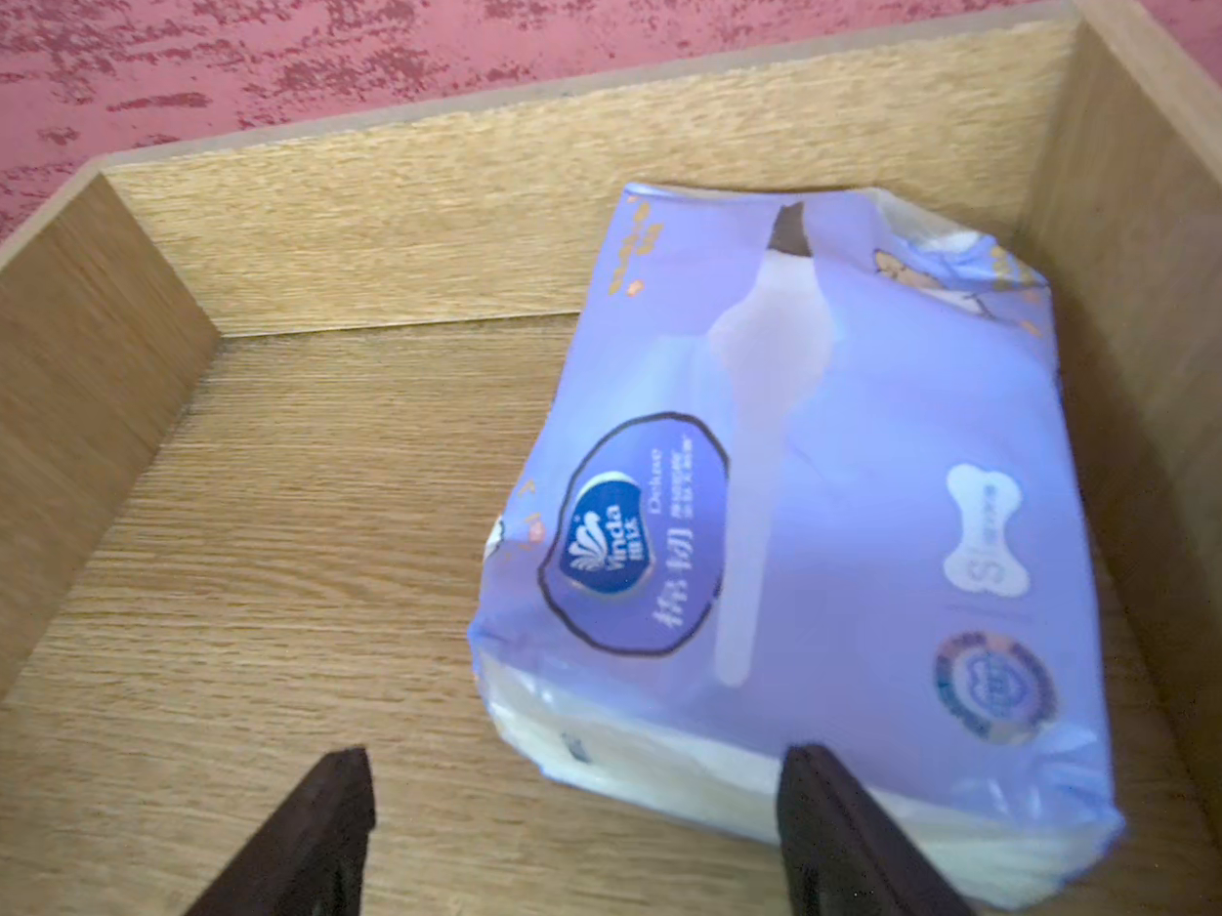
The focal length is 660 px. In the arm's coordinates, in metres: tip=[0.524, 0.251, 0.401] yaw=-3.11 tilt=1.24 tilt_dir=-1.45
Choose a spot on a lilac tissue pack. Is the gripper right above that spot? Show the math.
Lilac tissue pack: pixel (807, 346)
Spot straight below the gripper: (634, 883)
Gap right in the picture ≈ 0.050 m
Gap up in the picture ≈ 0.073 m
Picture right, in the arm's axes = (cos(yaw), sin(yaw)) = (cos(-3.11), sin(-3.11)) = (-1.000, -0.032)
Picture up, in the arm's axes = (-sin(yaw), cos(yaw)) = (0.032, -1.000)
Move = gap right · picture right + gap up · picture up = 0.050 · (-1.000, -0.032) + 0.073 · (0.032, -1.000) = (-0.048, -0.075) m
New position = tip + move = (0.524, 0.251) + (-0.048, -0.075) = (0.476, 0.176) m
Distance to move = √((-0.048)² + (-0.075)²) = 0.089 m
Lined up (within 0.02 m)? 0.089 ≥ 0.02, so no
